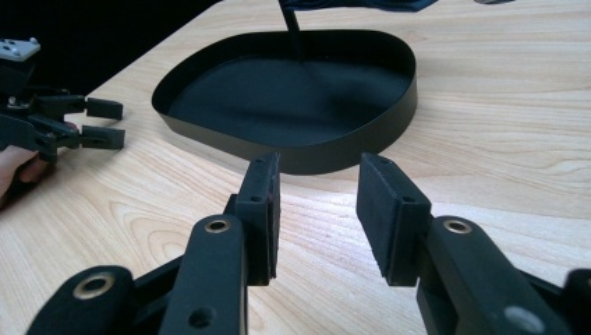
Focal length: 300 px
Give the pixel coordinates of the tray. 293,150
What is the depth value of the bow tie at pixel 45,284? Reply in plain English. I can't see the bow tie here.
